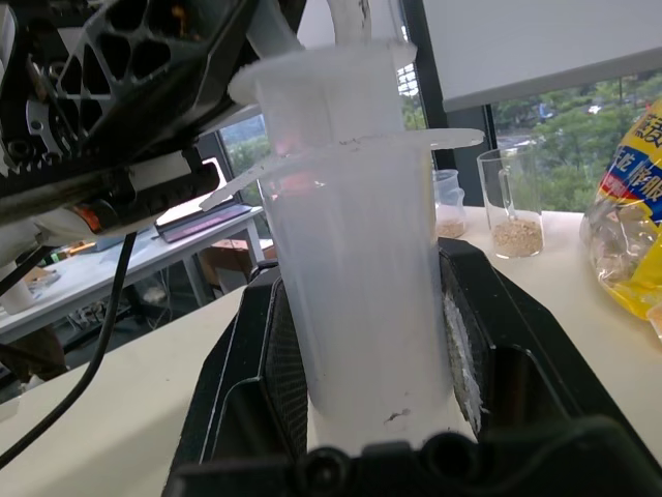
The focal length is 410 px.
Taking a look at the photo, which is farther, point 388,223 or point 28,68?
point 28,68

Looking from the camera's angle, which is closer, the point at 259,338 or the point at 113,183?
the point at 259,338

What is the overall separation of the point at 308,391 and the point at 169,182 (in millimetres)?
77

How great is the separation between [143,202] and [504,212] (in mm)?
434

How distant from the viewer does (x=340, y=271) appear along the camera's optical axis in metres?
0.075

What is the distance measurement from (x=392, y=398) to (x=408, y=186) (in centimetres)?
4.2

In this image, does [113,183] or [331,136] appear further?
[113,183]

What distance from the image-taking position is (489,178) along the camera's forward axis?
474 mm

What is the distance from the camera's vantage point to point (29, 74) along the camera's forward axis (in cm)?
10.6

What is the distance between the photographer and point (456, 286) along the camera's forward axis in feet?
0.243

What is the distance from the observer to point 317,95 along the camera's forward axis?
7.0 centimetres

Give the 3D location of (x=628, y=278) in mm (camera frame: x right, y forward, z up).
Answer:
(223, 303, -22)

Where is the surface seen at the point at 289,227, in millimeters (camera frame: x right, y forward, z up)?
(-7, 77, 4)

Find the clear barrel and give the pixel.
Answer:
[362,280]

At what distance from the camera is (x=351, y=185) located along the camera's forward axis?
0.070m

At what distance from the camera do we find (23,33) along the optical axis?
0.327ft

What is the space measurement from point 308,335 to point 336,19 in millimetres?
60

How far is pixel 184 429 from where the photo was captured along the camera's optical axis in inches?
2.31
